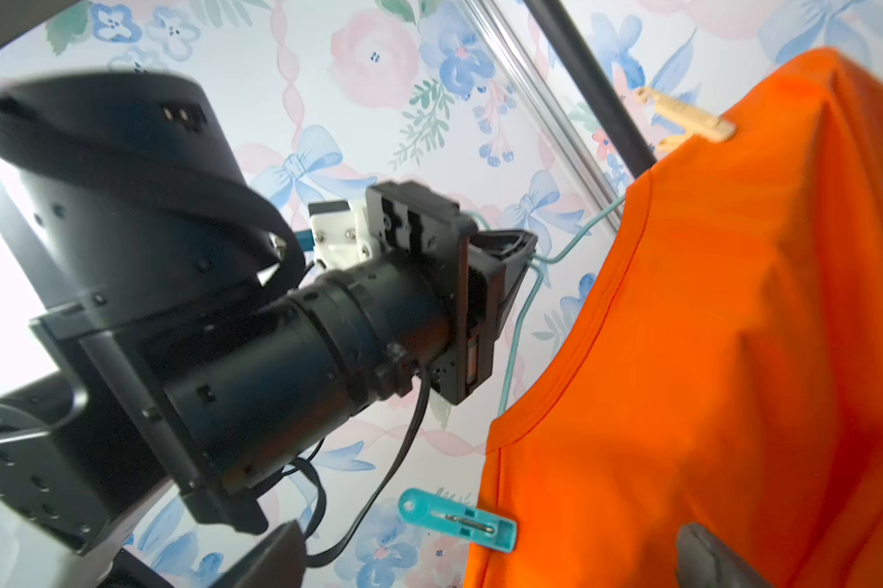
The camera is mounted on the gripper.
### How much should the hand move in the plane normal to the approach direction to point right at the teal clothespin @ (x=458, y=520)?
Left by 1.8 cm / down by 6.0 cm

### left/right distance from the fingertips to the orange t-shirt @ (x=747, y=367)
Right by 11.2 cm

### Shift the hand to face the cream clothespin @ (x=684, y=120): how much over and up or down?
Right by 11.7 cm / up by 8.5 cm

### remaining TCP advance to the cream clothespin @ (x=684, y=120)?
21.4 cm

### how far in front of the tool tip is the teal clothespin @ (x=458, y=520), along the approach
5.4 cm

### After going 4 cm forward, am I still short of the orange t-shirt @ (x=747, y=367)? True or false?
True

